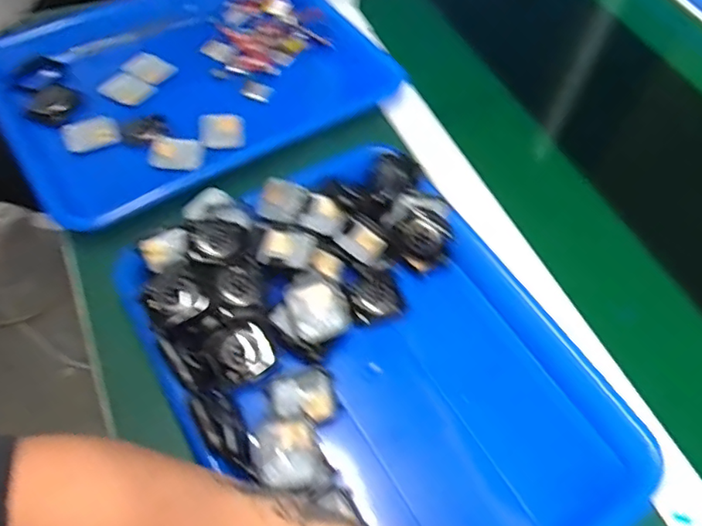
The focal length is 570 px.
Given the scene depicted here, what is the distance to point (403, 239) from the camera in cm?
44.1

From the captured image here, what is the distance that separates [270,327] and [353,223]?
11.1 centimetres

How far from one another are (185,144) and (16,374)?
0.651m

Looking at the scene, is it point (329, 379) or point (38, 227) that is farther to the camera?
point (38, 227)

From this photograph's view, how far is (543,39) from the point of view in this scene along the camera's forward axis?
2.513 feet

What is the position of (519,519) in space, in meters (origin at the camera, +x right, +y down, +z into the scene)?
(0.103, 0.157, 0.346)

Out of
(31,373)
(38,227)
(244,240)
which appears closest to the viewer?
(244,240)

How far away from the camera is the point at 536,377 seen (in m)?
0.403

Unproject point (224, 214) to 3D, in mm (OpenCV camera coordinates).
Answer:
(-95, -37, 430)

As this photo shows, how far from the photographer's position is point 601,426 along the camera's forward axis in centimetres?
37.4

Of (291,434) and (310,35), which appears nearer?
(291,434)

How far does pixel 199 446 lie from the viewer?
34.2cm

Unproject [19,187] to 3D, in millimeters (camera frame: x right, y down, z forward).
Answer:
(-551, -126, 969)

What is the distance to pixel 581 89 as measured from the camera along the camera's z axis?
85.1cm

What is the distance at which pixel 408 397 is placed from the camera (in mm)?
394

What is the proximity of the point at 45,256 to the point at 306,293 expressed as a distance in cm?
108.5

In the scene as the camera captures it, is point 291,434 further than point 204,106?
No

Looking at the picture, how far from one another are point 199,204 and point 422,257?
0.569ft

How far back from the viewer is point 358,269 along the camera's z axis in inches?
16.76

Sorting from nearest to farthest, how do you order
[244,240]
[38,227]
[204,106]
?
[244,240] → [204,106] → [38,227]

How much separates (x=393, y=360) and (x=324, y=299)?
0.217 feet

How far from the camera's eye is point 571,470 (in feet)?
1.189

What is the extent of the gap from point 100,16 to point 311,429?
0.454 m
